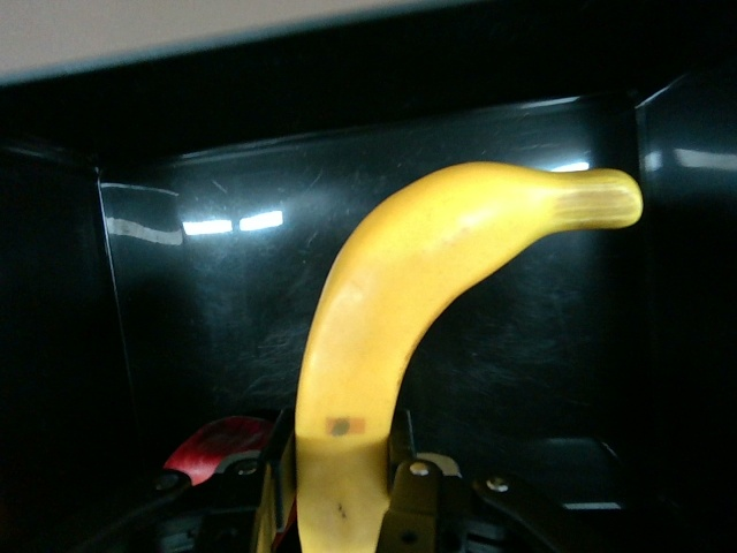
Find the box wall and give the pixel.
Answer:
(229, 311)

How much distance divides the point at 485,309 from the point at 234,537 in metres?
0.179

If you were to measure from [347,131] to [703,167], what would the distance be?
0.540ft

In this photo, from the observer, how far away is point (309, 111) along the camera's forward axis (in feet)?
0.692

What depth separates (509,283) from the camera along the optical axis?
0.235 metres

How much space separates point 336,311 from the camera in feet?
0.449

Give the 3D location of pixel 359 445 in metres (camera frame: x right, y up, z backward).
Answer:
(-0.004, -0.051, -0.139)

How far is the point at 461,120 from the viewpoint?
9.04 inches

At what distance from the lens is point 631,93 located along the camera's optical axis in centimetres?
21.7

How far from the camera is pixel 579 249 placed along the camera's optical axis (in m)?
0.228

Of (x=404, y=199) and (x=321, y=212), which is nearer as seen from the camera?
(x=404, y=199)

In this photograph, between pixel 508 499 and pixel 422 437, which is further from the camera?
pixel 422 437

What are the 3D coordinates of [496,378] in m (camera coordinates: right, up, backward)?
(0.067, -0.052, -0.241)

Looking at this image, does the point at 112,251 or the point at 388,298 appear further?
the point at 112,251

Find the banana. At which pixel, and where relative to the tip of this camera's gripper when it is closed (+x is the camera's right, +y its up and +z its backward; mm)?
(392, 311), offset (16, 53, 29)

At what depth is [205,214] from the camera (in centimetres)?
25.3

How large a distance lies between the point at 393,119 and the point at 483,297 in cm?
10.5

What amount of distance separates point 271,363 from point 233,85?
0.489 feet

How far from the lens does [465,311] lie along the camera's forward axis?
240 millimetres
